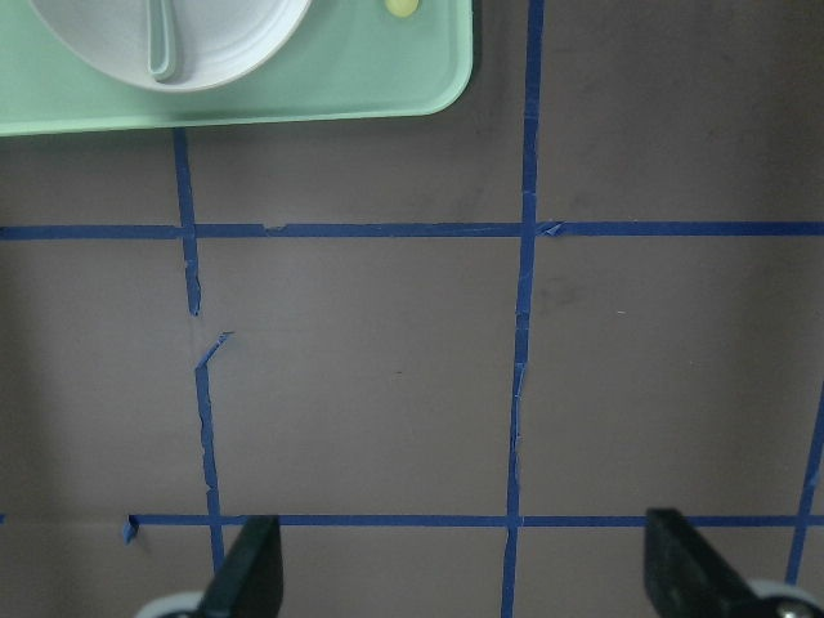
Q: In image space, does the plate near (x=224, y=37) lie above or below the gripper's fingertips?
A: above
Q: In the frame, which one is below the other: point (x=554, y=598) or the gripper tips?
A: point (x=554, y=598)
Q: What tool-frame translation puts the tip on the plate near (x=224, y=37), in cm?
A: left 13.8, up 21.1, forward 25.0
